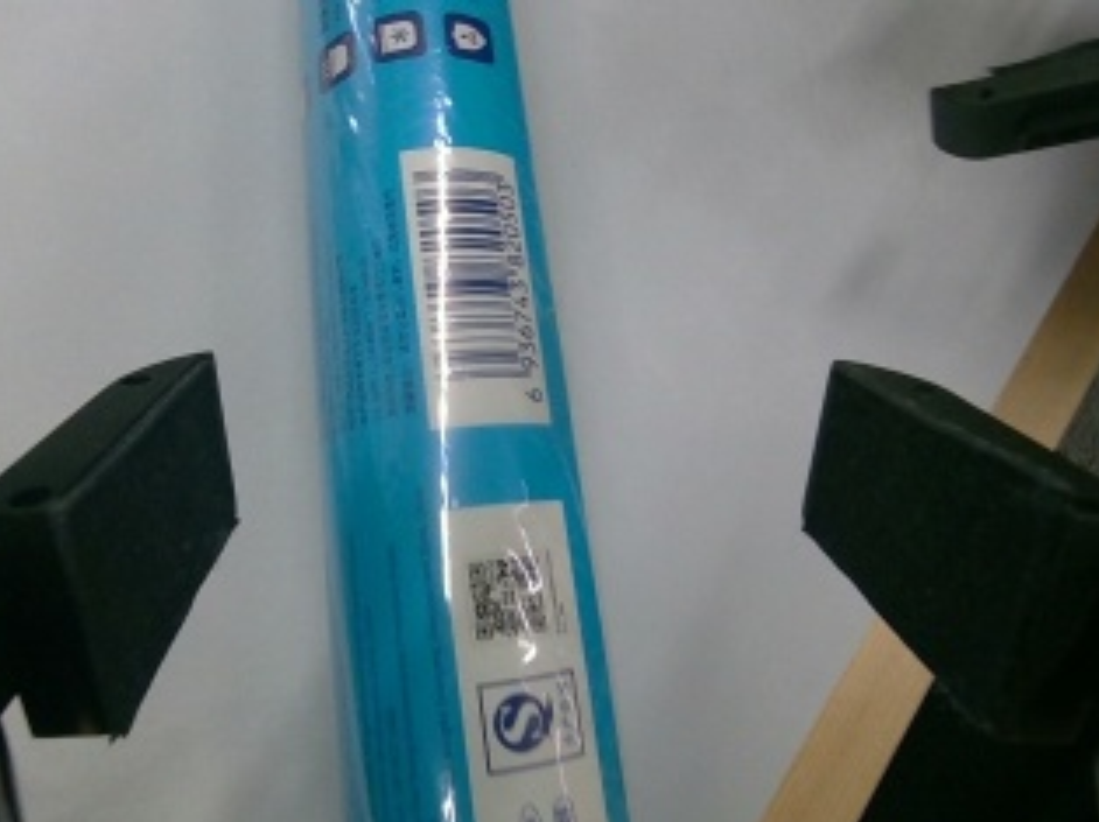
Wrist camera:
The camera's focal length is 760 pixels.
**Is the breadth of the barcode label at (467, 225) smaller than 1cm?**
No.

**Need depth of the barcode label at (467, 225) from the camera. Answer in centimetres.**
Around 15.7cm.

